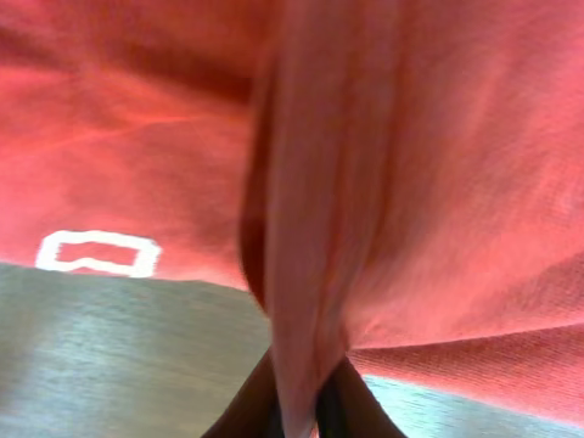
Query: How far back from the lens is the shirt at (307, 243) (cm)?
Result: 11 cm
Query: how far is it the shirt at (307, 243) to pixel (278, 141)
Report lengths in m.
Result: 0.03 m
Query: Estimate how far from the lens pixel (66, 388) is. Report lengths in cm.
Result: 21 cm
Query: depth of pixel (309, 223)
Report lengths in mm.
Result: 113 mm
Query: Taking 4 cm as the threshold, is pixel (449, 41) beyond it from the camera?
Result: Yes
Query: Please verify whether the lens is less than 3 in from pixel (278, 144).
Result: No
